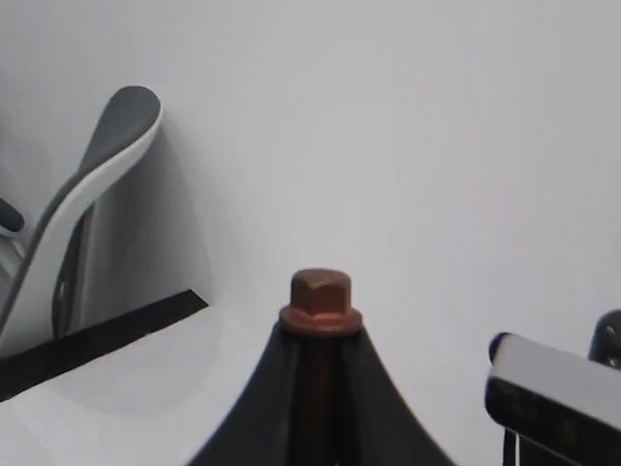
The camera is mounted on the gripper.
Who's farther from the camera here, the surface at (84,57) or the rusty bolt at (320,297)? The surface at (84,57)
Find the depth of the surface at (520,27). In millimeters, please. Around 471 mm
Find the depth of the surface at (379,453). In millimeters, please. Around 68 mm
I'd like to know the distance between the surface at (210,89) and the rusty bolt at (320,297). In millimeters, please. Around 620 mm
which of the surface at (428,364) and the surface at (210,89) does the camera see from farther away The surface at (210,89)
